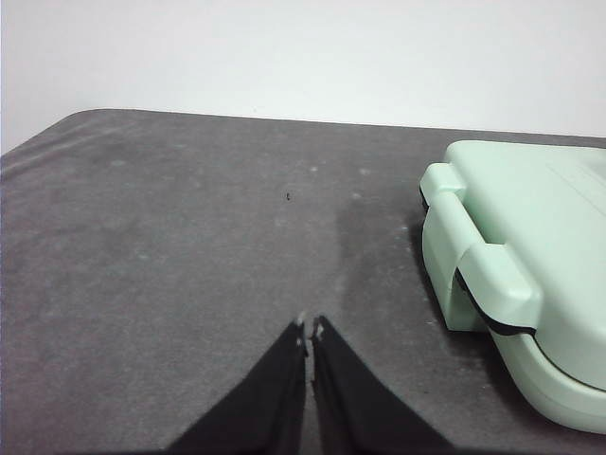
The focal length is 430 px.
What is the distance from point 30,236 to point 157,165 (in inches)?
7.05

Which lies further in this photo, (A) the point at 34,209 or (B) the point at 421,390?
(A) the point at 34,209

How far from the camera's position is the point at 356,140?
2.123 ft

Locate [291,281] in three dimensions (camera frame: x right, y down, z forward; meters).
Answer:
(-0.015, 0.043, 0.346)

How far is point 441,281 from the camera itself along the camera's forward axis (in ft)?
1.01

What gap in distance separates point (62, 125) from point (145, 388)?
532 millimetres

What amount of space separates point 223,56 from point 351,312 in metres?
0.50

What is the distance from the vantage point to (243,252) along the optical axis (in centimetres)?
37.7

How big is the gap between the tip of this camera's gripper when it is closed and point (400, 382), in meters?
0.16

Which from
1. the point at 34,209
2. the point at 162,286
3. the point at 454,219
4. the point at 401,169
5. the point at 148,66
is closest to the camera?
the point at 454,219

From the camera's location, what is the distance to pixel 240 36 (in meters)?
0.65

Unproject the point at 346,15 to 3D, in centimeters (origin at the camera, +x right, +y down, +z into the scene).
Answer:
(5.3, -31.3, 63.7)

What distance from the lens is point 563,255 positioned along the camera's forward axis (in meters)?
0.23

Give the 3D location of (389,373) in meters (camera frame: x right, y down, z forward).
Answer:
(0.050, 0.091, 0.272)

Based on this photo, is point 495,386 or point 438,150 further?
point 438,150

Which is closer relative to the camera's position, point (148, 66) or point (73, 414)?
point (73, 414)

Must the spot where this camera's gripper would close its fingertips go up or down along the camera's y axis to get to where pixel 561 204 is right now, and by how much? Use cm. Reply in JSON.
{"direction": "up", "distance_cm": 4.3}

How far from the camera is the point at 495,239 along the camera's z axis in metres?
0.27

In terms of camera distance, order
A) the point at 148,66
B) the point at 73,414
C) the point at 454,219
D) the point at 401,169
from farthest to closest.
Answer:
the point at 148,66 > the point at 401,169 > the point at 454,219 > the point at 73,414

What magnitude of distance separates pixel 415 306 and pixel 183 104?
1.757 feet

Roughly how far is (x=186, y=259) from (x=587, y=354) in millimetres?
287

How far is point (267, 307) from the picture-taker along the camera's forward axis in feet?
1.04

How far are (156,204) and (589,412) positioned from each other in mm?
392

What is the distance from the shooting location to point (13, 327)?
0.948 ft

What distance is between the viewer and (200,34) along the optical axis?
2.121 ft

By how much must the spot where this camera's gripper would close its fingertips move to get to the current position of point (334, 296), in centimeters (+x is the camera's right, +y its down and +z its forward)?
(1.9, 2.6, 20.1)

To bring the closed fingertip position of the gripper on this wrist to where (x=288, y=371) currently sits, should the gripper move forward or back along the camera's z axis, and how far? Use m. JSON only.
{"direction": "back", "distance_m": 0.045}
